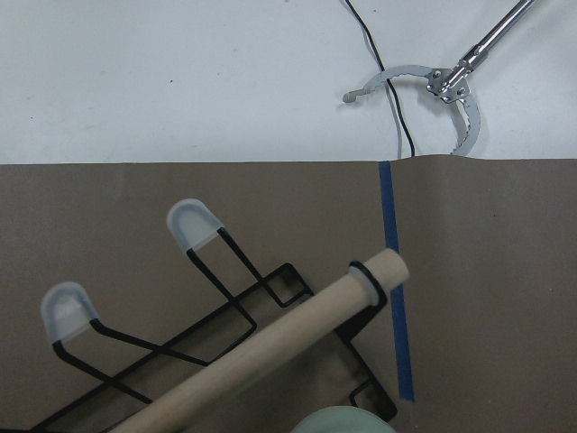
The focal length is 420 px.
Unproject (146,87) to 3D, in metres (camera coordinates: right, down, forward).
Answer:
(-0.182, -0.168, 0.537)

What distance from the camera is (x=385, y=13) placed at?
57.5 cm

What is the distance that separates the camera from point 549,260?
1.102 feet

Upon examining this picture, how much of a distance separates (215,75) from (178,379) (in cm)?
38.6

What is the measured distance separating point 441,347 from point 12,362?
12.61 inches

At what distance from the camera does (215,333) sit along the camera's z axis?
31.5 cm

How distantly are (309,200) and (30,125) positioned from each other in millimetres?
386

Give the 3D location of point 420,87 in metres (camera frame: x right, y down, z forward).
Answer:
(0.166, -0.165, 0.528)

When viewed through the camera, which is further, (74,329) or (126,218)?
(126,218)

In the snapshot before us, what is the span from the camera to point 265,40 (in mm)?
562

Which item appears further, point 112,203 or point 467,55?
point 467,55

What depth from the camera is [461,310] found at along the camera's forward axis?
1.059 ft

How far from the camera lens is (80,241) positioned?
348mm

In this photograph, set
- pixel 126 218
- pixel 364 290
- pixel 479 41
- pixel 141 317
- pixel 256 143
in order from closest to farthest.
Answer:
pixel 364 290, pixel 141 317, pixel 126 218, pixel 256 143, pixel 479 41

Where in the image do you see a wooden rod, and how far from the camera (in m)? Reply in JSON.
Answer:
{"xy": [271, 353], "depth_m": 0.144}

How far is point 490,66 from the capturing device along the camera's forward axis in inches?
21.10

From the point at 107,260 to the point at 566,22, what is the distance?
640mm

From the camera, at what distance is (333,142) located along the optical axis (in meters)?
0.504
